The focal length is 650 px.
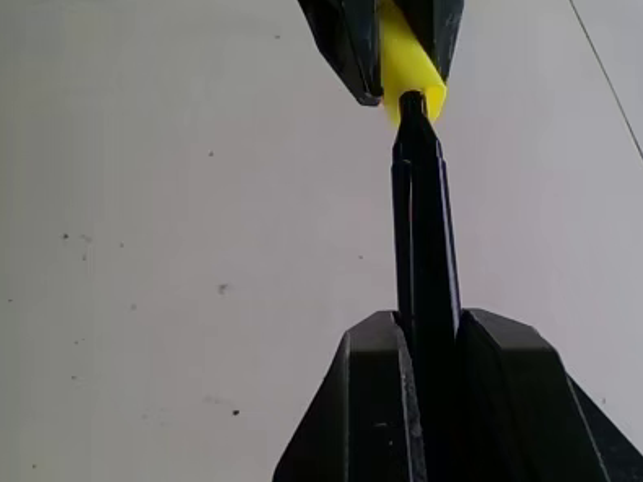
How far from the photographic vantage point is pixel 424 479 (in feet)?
0.20

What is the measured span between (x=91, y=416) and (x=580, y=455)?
15.6cm

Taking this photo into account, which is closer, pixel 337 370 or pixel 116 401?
pixel 337 370

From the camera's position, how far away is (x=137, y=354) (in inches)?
7.67

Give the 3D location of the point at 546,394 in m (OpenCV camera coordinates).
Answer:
(0.024, 0.016, 0.065)

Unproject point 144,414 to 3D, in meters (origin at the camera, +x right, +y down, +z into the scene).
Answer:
(-0.052, 0.051, 0.186)

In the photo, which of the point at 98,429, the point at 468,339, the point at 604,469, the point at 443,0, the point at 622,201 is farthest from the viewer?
the point at 622,201

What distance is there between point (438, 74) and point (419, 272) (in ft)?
0.14

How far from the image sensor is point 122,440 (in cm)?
18.1

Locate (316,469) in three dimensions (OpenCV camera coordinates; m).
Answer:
(0.000, 0.023, 0.062)

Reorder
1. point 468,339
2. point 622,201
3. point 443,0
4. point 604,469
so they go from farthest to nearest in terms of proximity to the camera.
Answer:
point 622,201 → point 443,0 → point 468,339 → point 604,469

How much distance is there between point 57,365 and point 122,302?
0.03 meters

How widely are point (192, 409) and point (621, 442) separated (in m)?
0.15

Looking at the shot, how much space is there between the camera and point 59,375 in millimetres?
186

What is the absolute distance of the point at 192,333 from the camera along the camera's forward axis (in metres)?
0.20

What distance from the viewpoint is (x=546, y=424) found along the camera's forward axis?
0.06 m

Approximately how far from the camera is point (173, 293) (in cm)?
20.7

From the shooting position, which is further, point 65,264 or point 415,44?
point 65,264

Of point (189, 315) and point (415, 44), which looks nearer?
point (415, 44)

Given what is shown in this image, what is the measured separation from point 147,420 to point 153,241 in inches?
2.38

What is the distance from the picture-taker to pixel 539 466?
0.193 feet

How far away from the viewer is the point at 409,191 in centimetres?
10.1

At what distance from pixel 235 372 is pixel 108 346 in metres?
0.04
